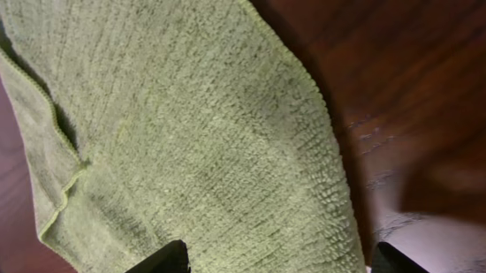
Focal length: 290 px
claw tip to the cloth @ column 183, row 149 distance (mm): 82
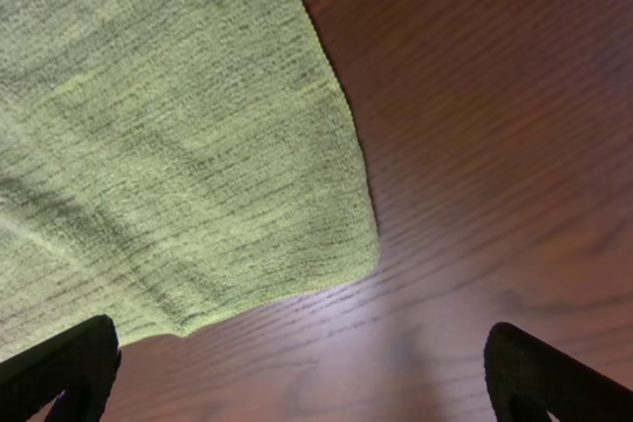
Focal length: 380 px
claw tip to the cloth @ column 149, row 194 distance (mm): 142
